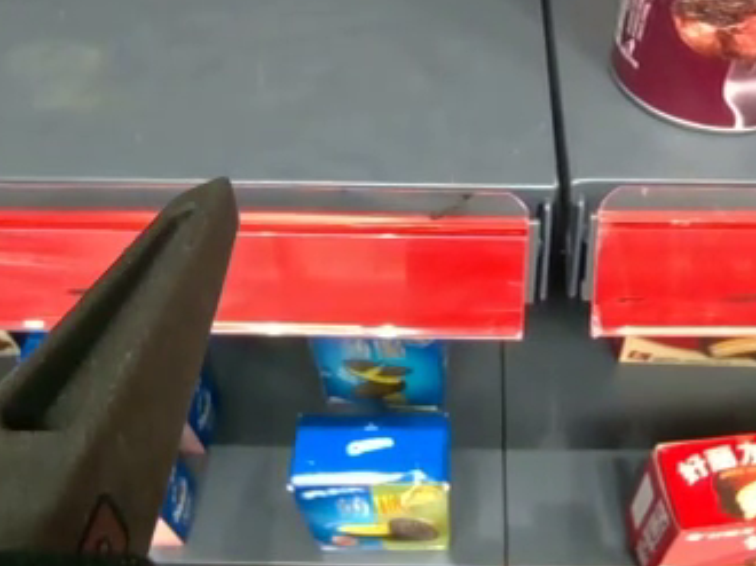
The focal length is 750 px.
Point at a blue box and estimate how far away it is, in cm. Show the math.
Position in the image: (369, 461)
Edge pixels: (289, 481), (447, 481)
Apparent span = 447 - 289 = 158 px
Physical span ≈ 9.4 cm
Depth = focal length · physical span / apparent span = 750 · 9.4 / 158 = 44.6 cm
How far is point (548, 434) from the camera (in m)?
0.59
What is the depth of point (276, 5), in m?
0.27
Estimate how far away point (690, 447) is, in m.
0.47
